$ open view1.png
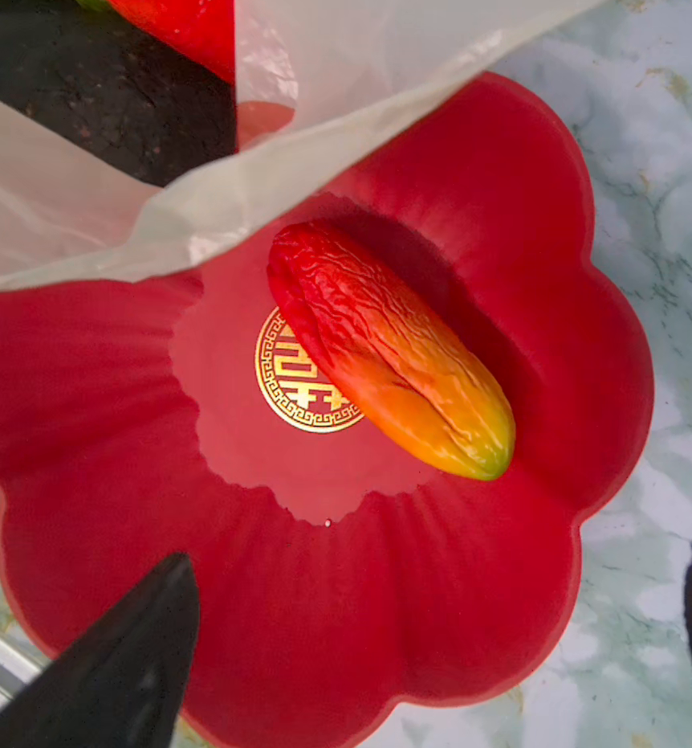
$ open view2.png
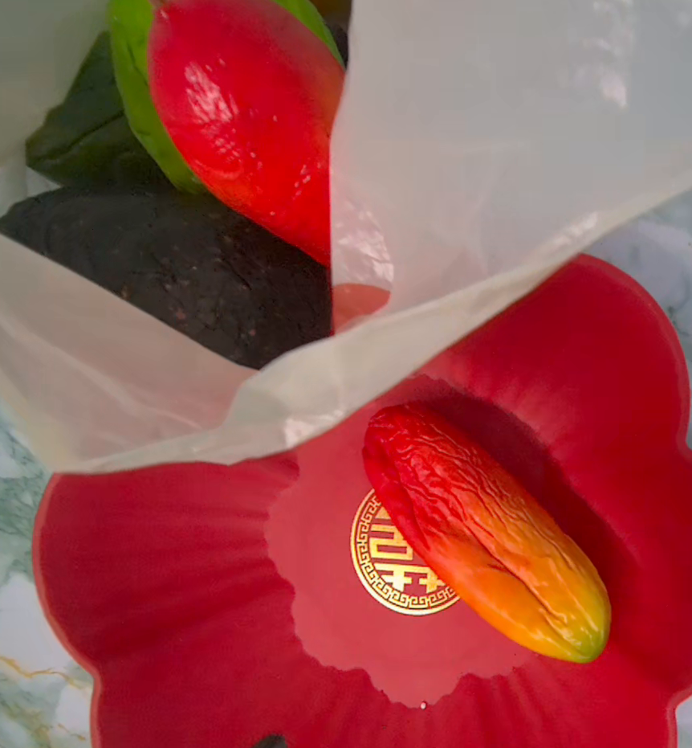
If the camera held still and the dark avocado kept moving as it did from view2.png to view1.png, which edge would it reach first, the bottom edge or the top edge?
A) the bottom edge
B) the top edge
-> B
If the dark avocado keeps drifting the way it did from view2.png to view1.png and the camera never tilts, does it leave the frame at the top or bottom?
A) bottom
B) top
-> B
